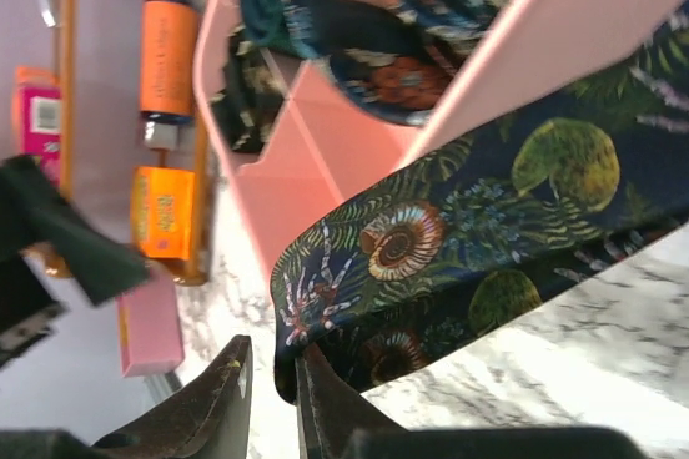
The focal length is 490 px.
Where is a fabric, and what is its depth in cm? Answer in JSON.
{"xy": [552, 192], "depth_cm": 12.7}
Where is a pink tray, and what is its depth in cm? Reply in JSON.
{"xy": [568, 26], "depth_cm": 14.8}
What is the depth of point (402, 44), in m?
0.199
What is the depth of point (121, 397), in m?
0.880
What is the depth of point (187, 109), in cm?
57.2
